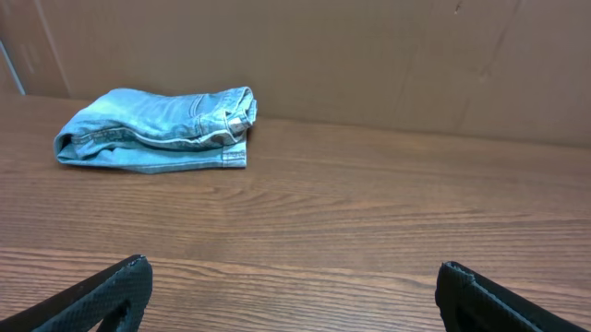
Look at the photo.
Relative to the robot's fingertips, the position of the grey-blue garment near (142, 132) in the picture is higher.
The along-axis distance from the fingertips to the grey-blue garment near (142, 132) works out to 32 cm.
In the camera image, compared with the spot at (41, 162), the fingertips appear lower.
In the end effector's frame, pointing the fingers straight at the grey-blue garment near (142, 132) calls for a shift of 21 cm left and 7 cm down.
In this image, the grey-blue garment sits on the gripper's left.
